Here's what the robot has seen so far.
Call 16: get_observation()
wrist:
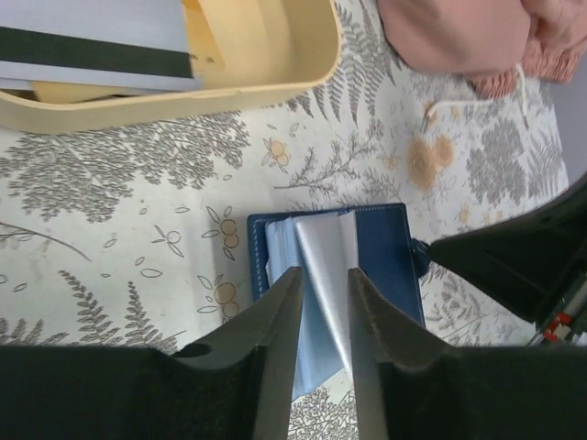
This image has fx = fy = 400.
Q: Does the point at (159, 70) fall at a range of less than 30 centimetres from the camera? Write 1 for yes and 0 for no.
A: 1
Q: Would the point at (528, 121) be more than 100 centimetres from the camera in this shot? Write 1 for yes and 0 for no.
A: 0
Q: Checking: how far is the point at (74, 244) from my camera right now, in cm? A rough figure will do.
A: That's 18 centimetres.
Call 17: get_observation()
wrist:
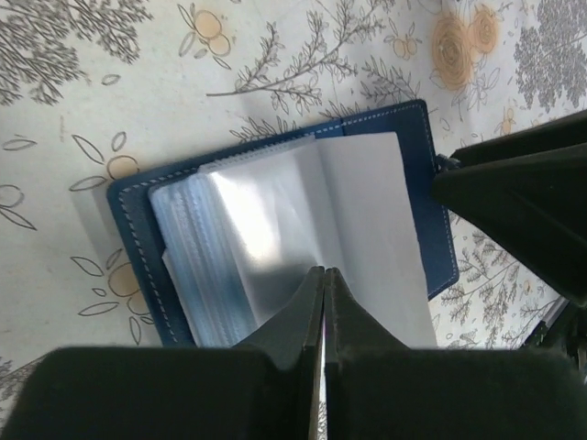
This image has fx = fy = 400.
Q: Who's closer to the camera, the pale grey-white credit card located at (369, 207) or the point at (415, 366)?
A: The point at (415, 366) is nearer the lens.
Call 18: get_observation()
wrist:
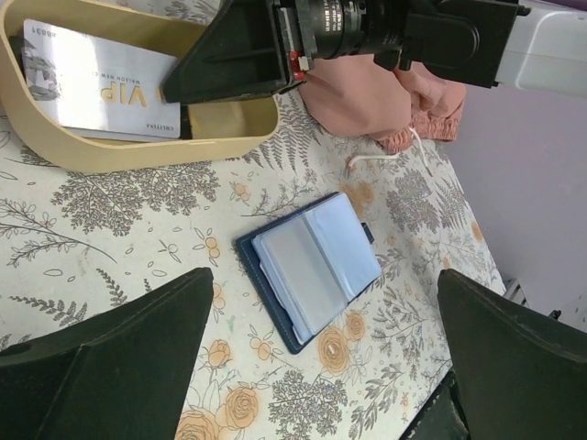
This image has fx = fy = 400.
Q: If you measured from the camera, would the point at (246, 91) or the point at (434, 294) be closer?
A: The closer one is the point at (246, 91).
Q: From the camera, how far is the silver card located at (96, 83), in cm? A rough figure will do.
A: Somewhere near 25 centimetres.
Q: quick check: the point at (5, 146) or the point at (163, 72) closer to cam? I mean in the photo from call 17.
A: Should be the point at (5, 146).
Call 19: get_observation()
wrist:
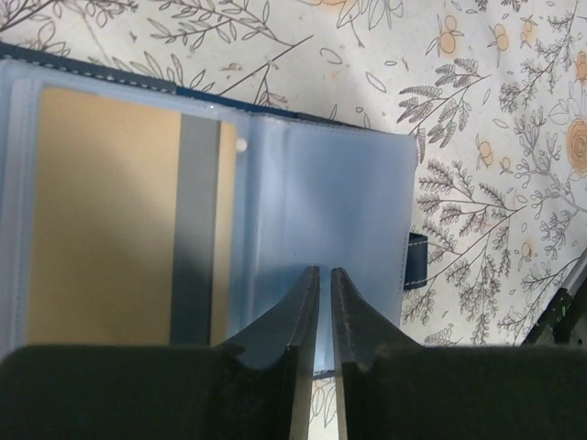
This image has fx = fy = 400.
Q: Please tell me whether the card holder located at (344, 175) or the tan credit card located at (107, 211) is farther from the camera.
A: It's the card holder.
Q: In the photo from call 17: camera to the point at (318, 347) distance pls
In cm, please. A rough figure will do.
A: The camera is 8 centimetres from the point at (318, 347).
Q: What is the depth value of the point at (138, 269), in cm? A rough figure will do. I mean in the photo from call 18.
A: Around 26 centimetres.
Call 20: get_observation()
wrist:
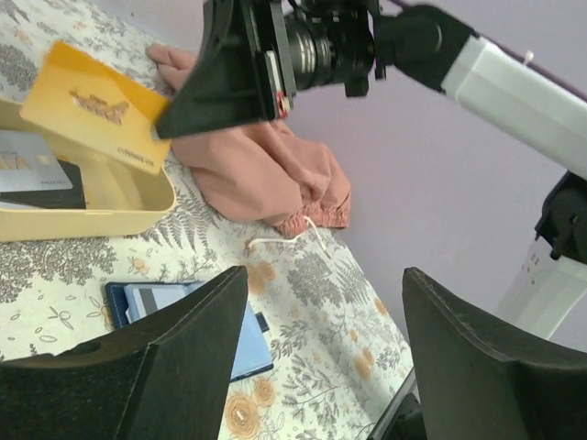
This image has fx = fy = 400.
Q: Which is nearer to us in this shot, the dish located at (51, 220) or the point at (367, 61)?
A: The dish located at (51, 220), I think.
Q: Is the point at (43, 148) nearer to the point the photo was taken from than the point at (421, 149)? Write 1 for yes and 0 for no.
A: 1
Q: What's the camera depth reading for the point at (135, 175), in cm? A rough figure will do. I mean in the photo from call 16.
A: Roughly 20 centimetres.
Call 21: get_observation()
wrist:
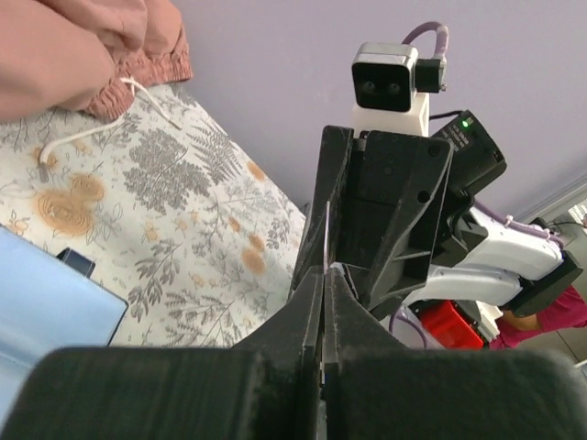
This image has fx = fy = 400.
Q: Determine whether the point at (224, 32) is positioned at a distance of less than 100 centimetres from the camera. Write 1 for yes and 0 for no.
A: 1
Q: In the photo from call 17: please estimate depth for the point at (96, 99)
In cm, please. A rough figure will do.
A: Around 13 centimetres.
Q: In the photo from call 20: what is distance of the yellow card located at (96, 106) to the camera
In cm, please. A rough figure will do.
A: It's about 27 centimetres away.
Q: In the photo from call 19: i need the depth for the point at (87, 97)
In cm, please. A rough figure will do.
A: I'd estimate 11 centimetres.
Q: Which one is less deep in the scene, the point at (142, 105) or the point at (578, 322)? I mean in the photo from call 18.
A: The closer one is the point at (142, 105).
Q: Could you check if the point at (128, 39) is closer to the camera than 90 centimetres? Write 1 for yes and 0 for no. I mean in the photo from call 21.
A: 1
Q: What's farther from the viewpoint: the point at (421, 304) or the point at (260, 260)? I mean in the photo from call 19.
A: the point at (421, 304)
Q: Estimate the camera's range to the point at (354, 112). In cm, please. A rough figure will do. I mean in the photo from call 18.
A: Looks like 45 centimetres.
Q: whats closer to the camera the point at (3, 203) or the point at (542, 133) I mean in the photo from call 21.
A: The point at (3, 203), it seems.
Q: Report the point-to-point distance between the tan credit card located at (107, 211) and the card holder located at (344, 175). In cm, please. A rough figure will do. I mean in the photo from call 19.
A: Estimated: 8 centimetres.
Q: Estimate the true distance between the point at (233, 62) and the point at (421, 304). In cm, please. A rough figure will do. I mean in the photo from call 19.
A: Around 14 centimetres, point to point.
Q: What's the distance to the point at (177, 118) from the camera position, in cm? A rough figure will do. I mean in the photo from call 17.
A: 14 centimetres.
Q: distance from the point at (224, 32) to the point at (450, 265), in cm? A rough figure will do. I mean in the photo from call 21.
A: About 52 centimetres apart.
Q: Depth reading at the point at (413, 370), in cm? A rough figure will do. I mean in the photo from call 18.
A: Depth: 42 centimetres.
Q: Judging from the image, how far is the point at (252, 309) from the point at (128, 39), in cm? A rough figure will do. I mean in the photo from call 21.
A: Close to 32 centimetres.
